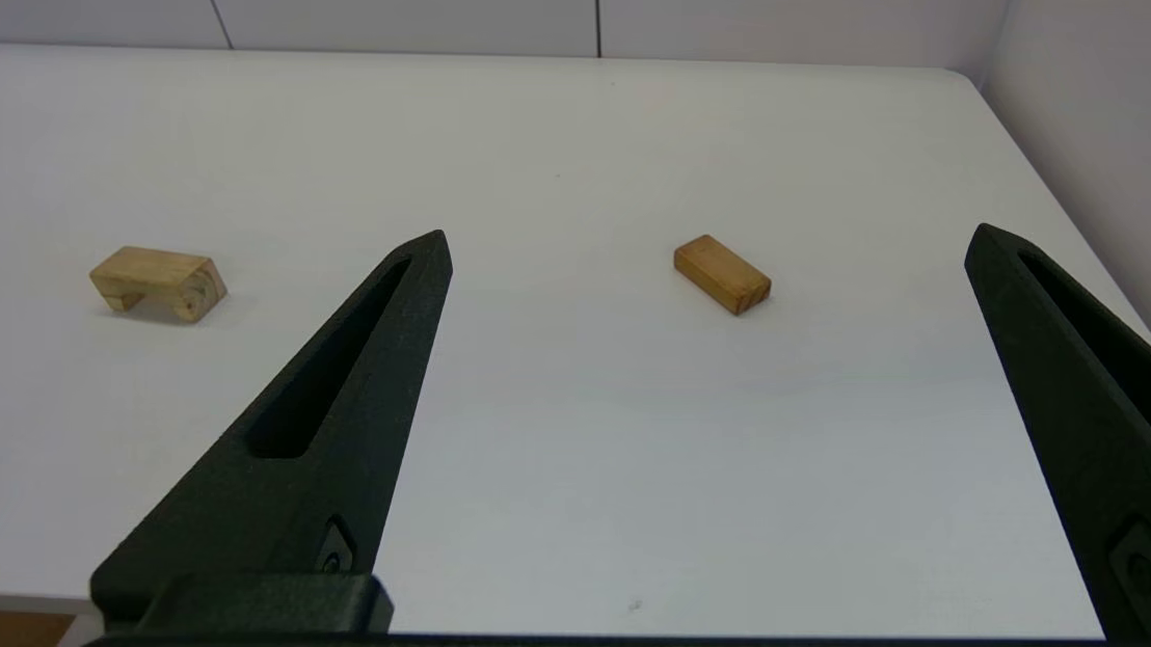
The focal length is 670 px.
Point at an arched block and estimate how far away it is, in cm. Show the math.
Pixel: (158, 282)
Endpoints: (154, 304), (162, 250)
Apparent size = sqrt((162 - 154)**2 + (304 - 250)**2) = 55 px
Real size ~ 3.4 cm
Distance = focal length * real size / apparent size = 670 * 3.4 / 55 = 41.4 cm
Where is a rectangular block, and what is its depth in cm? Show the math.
Pixel: (722, 275)
Endpoints: (683, 244), (759, 302)
Apparent size = sqrt((759 - 683)**2 + (302 - 244)**2) = 96 px
Real size ~ 6.5 cm
Distance = focal length * real size / apparent size = 670 * 6.5 / 96 = 45.4 cm
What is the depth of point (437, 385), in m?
0.388
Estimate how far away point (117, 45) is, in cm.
73.1
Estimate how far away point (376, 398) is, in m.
0.090
